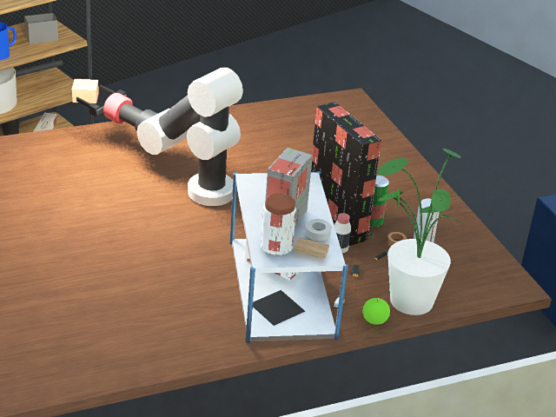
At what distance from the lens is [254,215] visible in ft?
8.52

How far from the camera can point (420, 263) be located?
2.62m

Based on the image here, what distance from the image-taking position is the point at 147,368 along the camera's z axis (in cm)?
245.6

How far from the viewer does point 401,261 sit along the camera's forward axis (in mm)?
2619

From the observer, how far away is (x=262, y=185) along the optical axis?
2701 millimetres

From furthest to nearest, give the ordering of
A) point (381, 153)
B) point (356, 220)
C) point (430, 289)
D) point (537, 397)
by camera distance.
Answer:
point (381, 153), point (356, 220), point (430, 289), point (537, 397)

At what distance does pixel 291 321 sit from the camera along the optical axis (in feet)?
8.52

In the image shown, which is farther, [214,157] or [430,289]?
[214,157]

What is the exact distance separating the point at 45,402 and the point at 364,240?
37.53 inches

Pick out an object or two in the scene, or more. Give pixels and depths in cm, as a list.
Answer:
- box (85, 90): 317.5 cm
- tile (277, 307): 263.1 cm

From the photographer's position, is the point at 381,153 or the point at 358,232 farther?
the point at 381,153

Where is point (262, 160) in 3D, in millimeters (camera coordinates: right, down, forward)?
(-43, -137, 3193)

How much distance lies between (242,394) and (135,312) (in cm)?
120.3

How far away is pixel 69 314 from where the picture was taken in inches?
101.91

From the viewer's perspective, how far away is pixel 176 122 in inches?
116.26

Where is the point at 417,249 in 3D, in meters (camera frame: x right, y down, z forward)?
(0.327, 0.097, 2.628)

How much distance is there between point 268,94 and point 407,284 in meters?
2.95

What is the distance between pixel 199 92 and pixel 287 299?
0.57 metres
